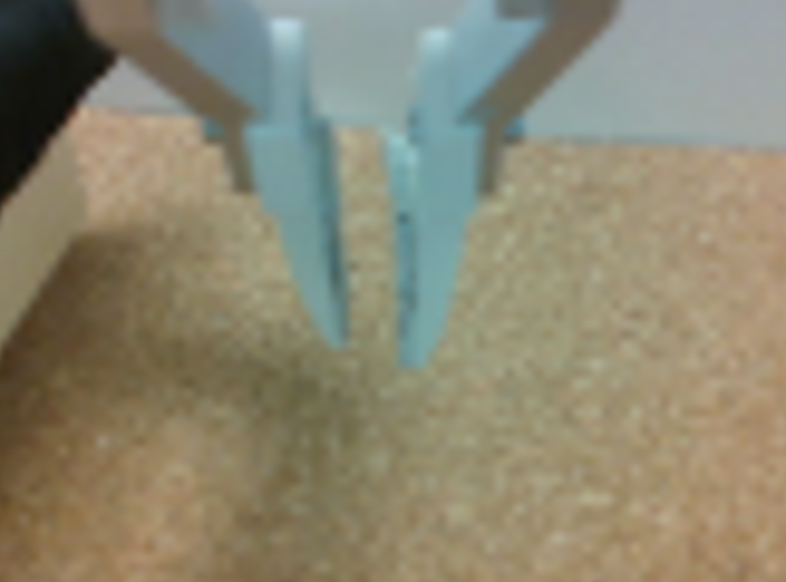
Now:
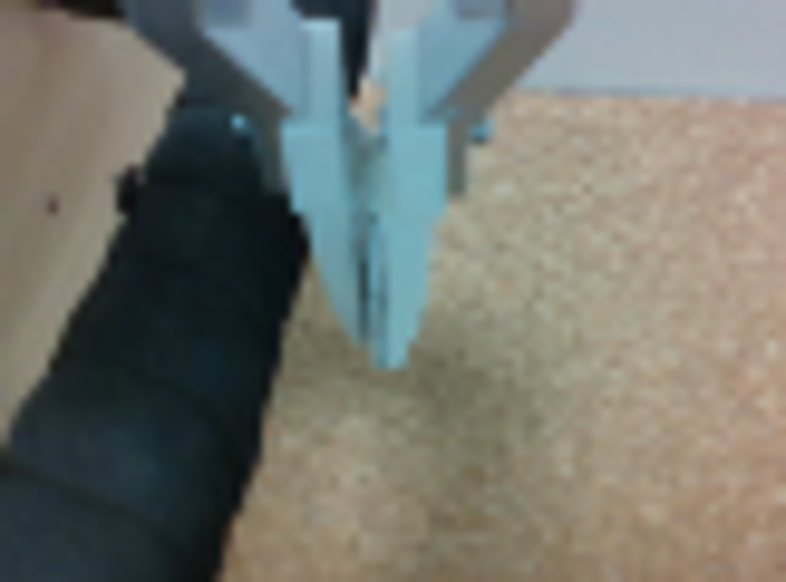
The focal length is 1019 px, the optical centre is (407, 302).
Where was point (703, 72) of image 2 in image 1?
[562, 112]
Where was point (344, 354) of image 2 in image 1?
[175, 362]
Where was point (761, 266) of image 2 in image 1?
[596, 287]
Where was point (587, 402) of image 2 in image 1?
[407, 409]
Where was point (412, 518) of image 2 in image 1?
[214, 516]
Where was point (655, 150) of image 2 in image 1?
[510, 182]
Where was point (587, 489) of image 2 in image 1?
[393, 490]
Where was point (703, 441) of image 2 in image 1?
[514, 446]
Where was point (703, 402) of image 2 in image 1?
[520, 410]
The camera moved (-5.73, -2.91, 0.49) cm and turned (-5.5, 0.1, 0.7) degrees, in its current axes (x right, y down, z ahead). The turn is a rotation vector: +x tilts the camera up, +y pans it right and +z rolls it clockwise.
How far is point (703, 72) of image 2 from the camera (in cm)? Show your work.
Same point in image 1: (562, 112)
Lens distortion: small
Corrected for the turn = (562, 112) rotated by (5.5, -0.1, -0.7) degrees = (561, 7)
Parallax in x = 561 - 703 = -142 px
Pixels from centre = 561 - 407 = 154 px
Depth = (focal length * move right - pixels from centre * move ahead) / parallax = (1019 * (-5.73) - 154 * 0.49) / (-142) = (-5838.87 - 75.46) / (-142) = -5914.33 / (-142) = 41.7 cm
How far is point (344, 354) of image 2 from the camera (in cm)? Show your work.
Same point in image 1: (175, 362)
Lens distortion: small
Corrected for the turn = (175, 362) rotated by (5.5, -0.1, -0.7) degrees = (174, 267)
Parallax in x = 174 - 344 = -170 px
Pixels from centre = 174 - 407 = -233 px
Depth = (focal length * move right - pixels from centre * move ahead) / parallax = (1019 * (-5.73) - (-233) * 0.49) / (-170) = (-5838.87 - (-114.17)) / (-170) = -5724.7 / (-170) = 33.7 cm
